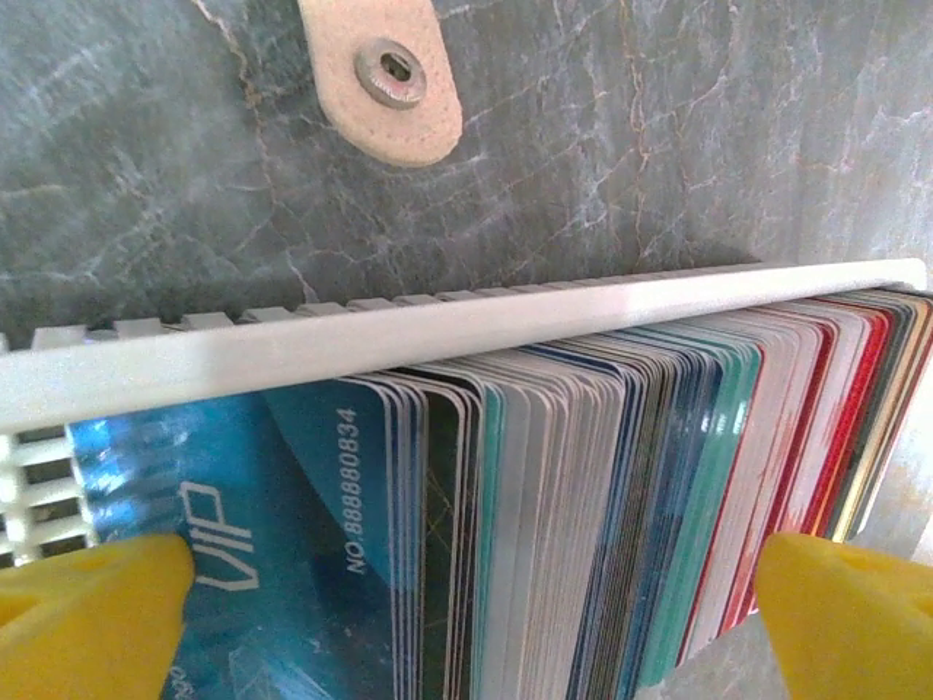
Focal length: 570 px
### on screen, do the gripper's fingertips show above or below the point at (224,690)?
In the picture, the gripper's fingertips are above the point at (224,690).

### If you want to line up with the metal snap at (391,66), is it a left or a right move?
Left, that's it.

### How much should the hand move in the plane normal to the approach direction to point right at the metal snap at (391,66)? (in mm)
It's 12 millimetres to the left and 73 millimetres up.

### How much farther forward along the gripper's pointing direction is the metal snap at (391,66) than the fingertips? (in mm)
Roughly 19 millimetres ahead of the tips.

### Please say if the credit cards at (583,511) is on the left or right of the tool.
It's right for the credit cards at (583,511).

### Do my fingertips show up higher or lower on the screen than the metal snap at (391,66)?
In the picture, the fingertips appear lower than the metal snap at (391,66).

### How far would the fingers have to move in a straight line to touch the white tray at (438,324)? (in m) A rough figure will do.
0.04 metres away.

